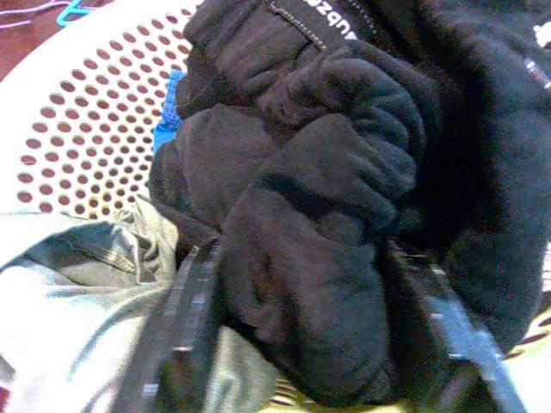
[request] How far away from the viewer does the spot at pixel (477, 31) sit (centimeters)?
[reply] about 8.0 centimeters
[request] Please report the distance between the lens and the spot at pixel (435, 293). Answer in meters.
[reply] about 0.074 meters
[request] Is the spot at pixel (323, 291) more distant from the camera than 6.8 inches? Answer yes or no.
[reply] no
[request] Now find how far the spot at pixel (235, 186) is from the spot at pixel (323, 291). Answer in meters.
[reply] about 0.047 meters
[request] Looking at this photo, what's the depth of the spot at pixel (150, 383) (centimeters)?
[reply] about 6.2 centimeters
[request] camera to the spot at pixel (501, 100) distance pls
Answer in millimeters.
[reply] about 74 millimeters
